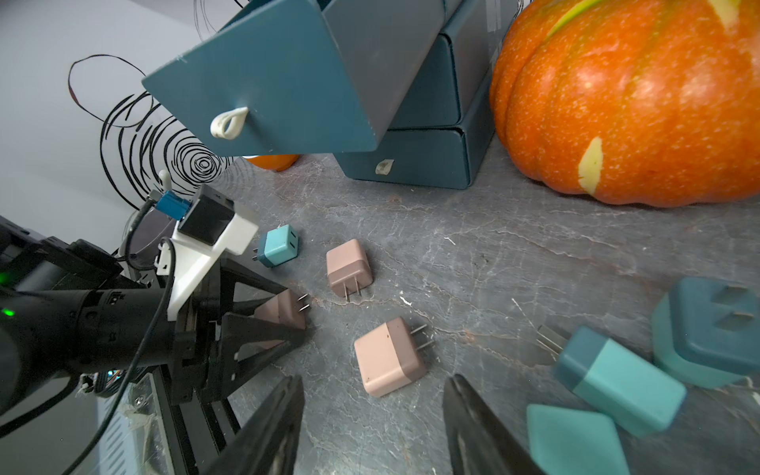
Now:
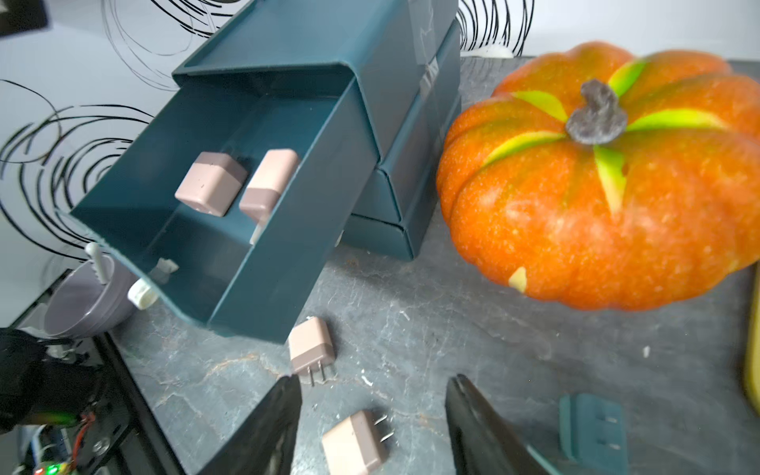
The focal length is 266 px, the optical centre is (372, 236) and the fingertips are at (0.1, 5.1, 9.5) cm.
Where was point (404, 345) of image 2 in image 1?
[448, 267]
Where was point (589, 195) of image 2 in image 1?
[690, 15]
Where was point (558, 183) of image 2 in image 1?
[646, 16]
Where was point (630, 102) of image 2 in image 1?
out of view
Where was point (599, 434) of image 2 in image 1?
[717, 316]
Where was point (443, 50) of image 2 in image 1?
out of view
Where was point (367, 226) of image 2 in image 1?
[417, 143]
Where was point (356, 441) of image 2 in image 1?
[391, 343]
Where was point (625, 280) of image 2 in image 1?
[748, 118]
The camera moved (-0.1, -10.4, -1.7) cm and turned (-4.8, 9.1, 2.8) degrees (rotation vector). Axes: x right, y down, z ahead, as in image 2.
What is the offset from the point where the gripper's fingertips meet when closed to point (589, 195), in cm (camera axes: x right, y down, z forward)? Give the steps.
Match in image 1: (690, 15)
Lens distortion: small
Without the rotation = (690, 15) rotated by (4.8, -9.1, -2.8) degrees = (610, 0)
Parallax in y = 0 − 195 = -195 px
Pixels from centre = 0 − 236 = -236 px
Depth = (focal length × move down − pixels from centre × move ahead) ÷ parallax = (266 × (-10.4) − (-236) × (-1.7)) ÷ (-195) = (-2766.4 − 401.2) ÷ (-195) = -3167.6 ÷ (-195) = 16.2 cm
Right of the camera = (x − centre x) × depth ÷ focal length = (589 − 372) × 16.2 ÷ 266 = 13.2 cm
Down from the camera = (y − centre y) × depth ÷ focal length = (195 − 236) × 16.2 ÷ 266 = -2.5 cm
From the fingertips = (right, down, depth) − fingertips = (13.2, -2.5, 16.2) − (0.1, 5.1, 9.5) = (13.1, -7.6, 6.7) cm
Would the fingertips close on that exact spot? no
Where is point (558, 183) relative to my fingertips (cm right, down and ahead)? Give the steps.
Match in image 1: (646, 16)
Lens distortion: small
Without the rotation = (646, 16) rotated by (4.8, -9.1, -2.8) degrees = (576, -2)
Parallax in y = -2 − 183 = -185 px
Pixels from centre = -2 − 236 = -238 px
Depth = (focal length × move down − pixels from centre × move ahead) ÷ parallax = (266 × (-10.4) − (-238) × (-1.7)) ÷ (-185) = (-2766.4 − 404.6) ÷ (-185) = -3171 ÷ (-185) = 17.1 cm
Right of the camera ≈ 12.0 cm
Down from the camera ≈ -3.2 cm
From the fingertips = (right, down, depth) − fingertips = (12.0, -3.2, 17.1) − (0.1, 5.1, 9.5) = (11.9, -8.3, 7.6) cm
Would the fingertips close on that exact spot? no
